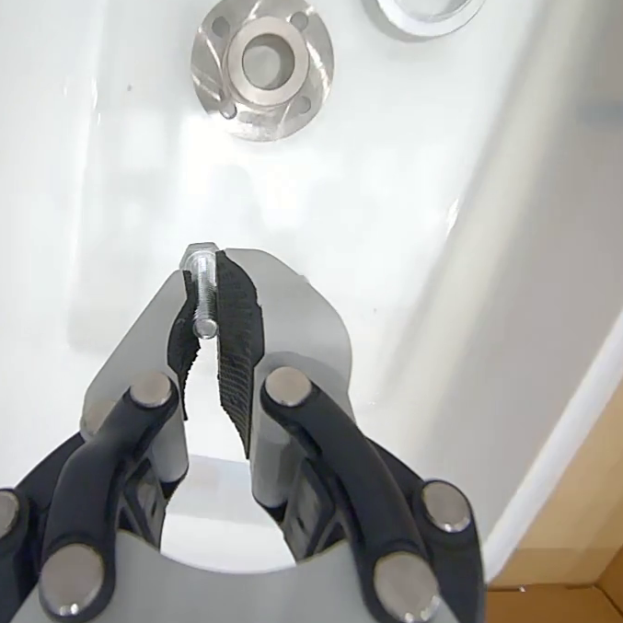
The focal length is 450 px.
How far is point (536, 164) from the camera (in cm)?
19.5
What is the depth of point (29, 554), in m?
0.07
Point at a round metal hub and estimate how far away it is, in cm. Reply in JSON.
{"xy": [252, 28], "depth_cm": 15.4}
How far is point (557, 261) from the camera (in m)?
0.15
